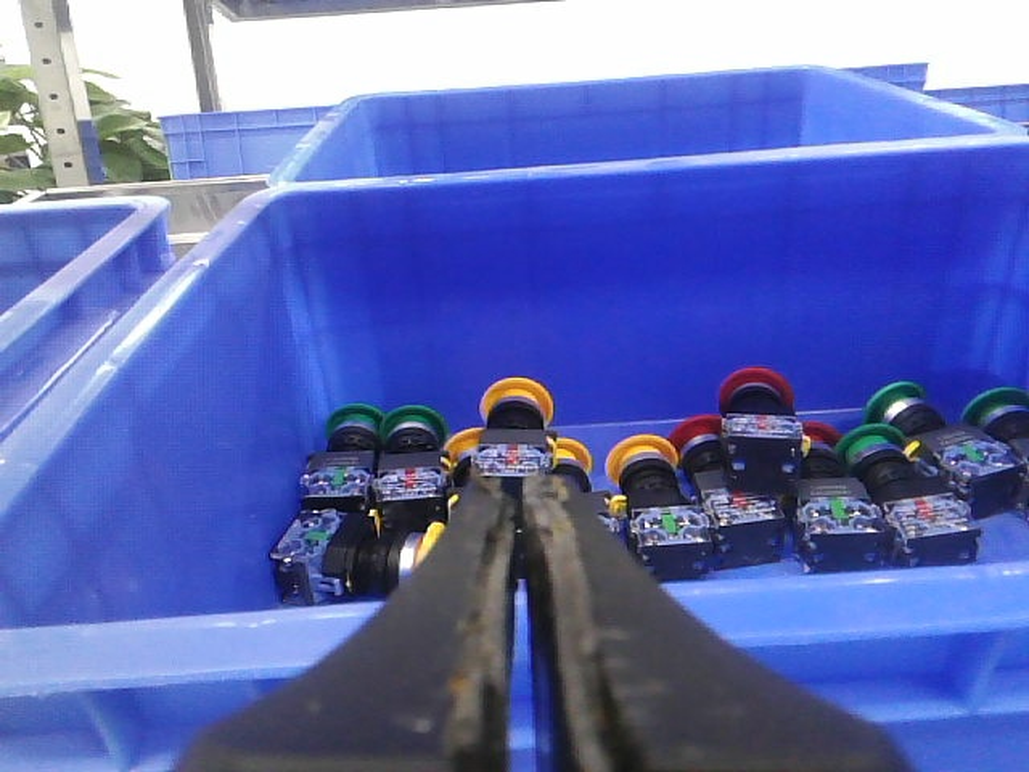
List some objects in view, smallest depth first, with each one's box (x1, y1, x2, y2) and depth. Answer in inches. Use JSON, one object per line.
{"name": "blue plastic bin", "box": [0, 135, 1029, 772], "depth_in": 9.8}
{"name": "blue plastic bin", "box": [0, 198, 174, 437], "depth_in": 12.8}
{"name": "blue plastic bin", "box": [270, 68, 1016, 185], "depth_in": 26.9}
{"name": "blue plastic bin", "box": [159, 106, 331, 180], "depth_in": 53.8}

